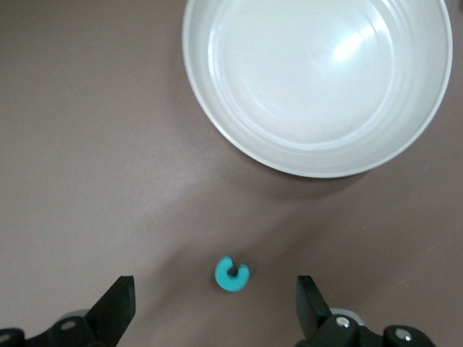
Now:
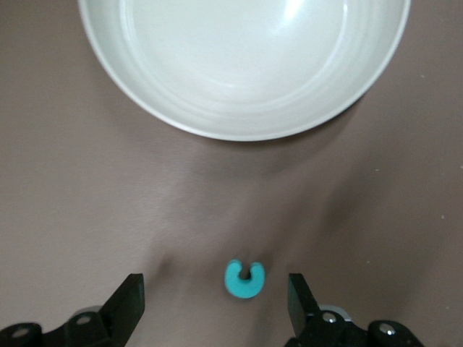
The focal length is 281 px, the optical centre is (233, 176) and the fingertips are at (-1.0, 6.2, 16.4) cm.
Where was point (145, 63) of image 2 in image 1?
[215, 74]
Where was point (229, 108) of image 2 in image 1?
[268, 136]
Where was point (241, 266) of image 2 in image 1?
[232, 263]
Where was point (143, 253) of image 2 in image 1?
[157, 227]
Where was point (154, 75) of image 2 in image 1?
[219, 86]
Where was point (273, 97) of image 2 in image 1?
[306, 140]
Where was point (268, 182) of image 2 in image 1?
[276, 205]
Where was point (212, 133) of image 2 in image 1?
[247, 150]
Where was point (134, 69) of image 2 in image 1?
[206, 76]
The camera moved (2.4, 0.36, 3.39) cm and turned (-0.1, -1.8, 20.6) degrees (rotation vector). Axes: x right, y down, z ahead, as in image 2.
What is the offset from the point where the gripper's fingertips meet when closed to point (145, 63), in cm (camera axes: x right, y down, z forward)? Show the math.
Match in image 1: (215, 74)
Lens distortion: small
Without the rotation = (215, 74) rotated by (0.1, 1.8, -20.6) degrees = (189, 85)
Shift in x = 189 - 145 = 44 px
Pixels from centre = 189 - 233 = -44 px
Depth = (focal length * move right - pixels from centre * move ahead) / shift = (281 * 2.4 - (-44) * 3.39) / 44 = (674.4 - (-149.16)) / 44 = 823.56 / 44 = 18.7 cm
Right of the camera = (x - centre x) * depth / focal length = (145 - 233) * 18.7 / 281 = -5.9 cm
Down from the camera = (y - centre y) * depth / focal length = (63 - 176) * 18.7 / 281 = -7.5 cm
From the fingertips = (right, down, depth) - fingertips = (-5.9, -7.5, 18.7) - (-1.0, 6.2, 16.4) = (-4.9, -13.7, 2.3) cm
Between the fingers? no
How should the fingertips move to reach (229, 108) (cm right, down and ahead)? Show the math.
Match in image 1: (268, 136)
Lens distortion: small
Without the rotation = (268, 136) rotated by (0.1, 1.8, -20.6) degrees = (260, 124)
Shift in x = 260 - 229 = 31 px
Pixels from centre = 260 - 233 = 27 px
Depth = (focal length * move right - pixels from centre * move ahead) / shift = (281 * 2.4 - 27 * 3.39) / 31 = (674.4 - 91.53) / 31 = 582.87 / 31 = 18.8 cm
Right of the camera = (x - centre x) * depth / focal length = (229 - 233) * 18.8 / 281 = -0.3 cm
Down from the camera = (y - centre y) * depth / focal length = (108 - 176) * 18.8 / 281 = -4.5 cm
From the fingertips = (right, down, depth) - fingertips = (-0.3, -4.5, 18.8) - (-1.0, 6.2, 16.4) = (0.7, -10.7, 2.4) cm
Between the fingers? no
